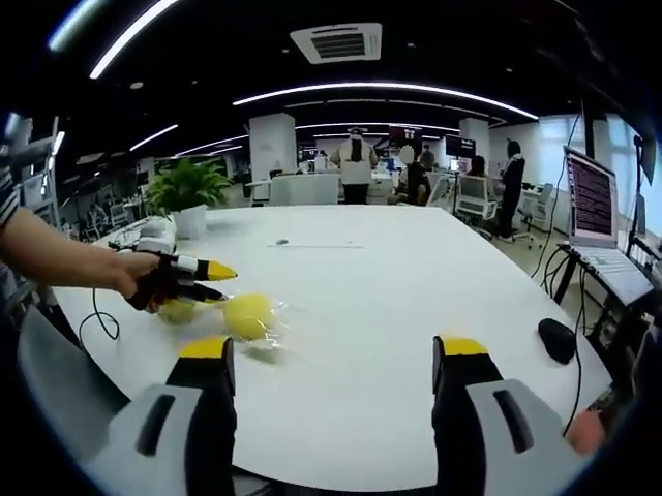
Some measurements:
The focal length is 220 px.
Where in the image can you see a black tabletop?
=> not found
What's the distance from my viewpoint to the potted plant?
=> 68.3 cm
